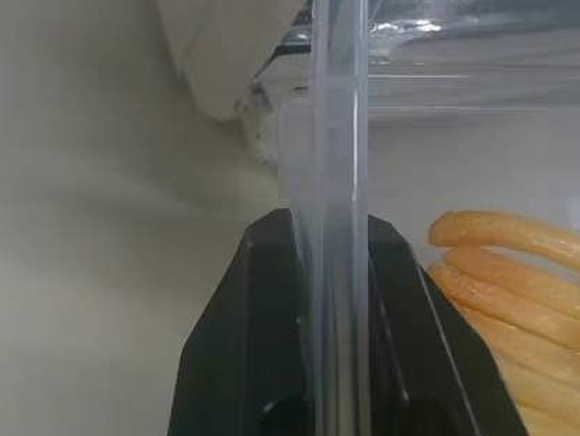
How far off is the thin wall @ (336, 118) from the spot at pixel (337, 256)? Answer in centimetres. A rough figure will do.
Approximately 2cm.

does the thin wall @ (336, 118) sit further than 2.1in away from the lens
Yes.

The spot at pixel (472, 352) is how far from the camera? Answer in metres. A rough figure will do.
About 0.07m from the camera.

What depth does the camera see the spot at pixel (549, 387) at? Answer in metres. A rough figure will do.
Depth: 0.13m.

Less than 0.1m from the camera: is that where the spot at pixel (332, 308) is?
Yes.

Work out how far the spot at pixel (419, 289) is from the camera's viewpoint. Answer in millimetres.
Roughly 71mm.

